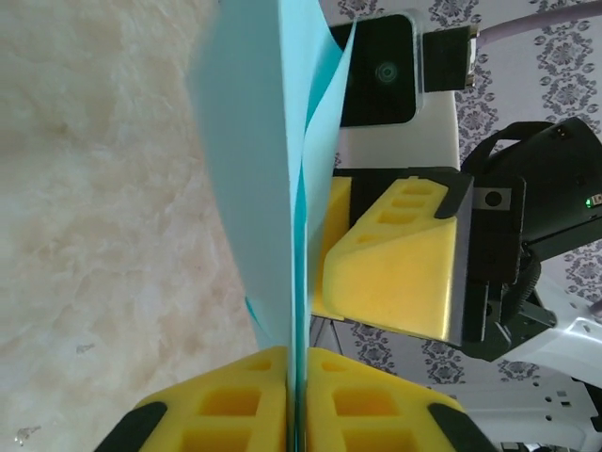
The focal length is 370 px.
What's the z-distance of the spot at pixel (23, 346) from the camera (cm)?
20.8 cm.
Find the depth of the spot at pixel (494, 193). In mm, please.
136 mm.
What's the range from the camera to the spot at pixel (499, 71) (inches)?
25.7 in.
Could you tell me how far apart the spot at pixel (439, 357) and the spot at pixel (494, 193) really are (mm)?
724 mm.
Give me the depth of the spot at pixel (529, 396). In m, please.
0.379 m.
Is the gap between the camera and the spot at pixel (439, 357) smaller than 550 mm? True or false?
False.
